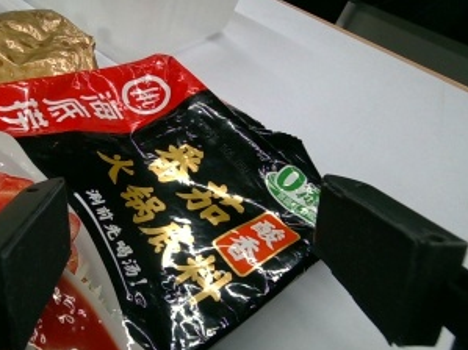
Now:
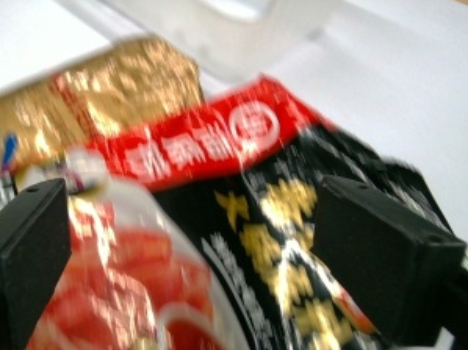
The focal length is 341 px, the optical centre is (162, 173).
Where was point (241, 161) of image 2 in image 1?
[130, 125]
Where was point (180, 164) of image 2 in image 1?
[61, 122]
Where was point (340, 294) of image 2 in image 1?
[222, 244]
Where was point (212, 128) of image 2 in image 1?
[101, 93]
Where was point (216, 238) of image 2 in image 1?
[92, 190]
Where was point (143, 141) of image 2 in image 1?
[20, 98]
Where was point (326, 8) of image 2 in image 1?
[222, 8]
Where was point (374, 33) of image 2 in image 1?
[268, 41]
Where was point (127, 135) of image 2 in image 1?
[2, 88]
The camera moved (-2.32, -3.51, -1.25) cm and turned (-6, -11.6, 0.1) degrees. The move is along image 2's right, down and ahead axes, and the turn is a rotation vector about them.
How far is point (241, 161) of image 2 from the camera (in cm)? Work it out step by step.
Same point in image 1: (130, 125)
Lens distortion: small
With the camera's turn undone = (130, 125) rotated by (6, 11.6, -0.1) degrees = (199, 88)
Parallax in y = 88 − 161 = -73 px
Pixels from centre = 88 − 173 = -85 px
Depth = (focal length × move down − pixels from centre × move ahead) / parallax = (341 × (-3.51) − (-85) × (-1.25)) / (-73) = (-1196.91 − 106.25) / (-73) = -1303.16 / (-73) = 17.9 cm
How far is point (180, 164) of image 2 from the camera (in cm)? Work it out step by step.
Same point in image 1: (61, 122)
Lens distortion: small
With the camera's turn undone = (61, 122) rotated by (6, 11.6, -0.1) degrees = (131, 87)
Parallax in y = 87 − 164 = -77 px
Pixels from centre = 87 − 173 = -86 px
Depth = (focal length × move down − pixels from centre × move ahead) / parallax = (341 × (-3.51) − (-86) × (-1.25)) / (-77) = (-1196.91 − 107.5) / (-77) = -1304.41 / (-77) = 16.9 cm
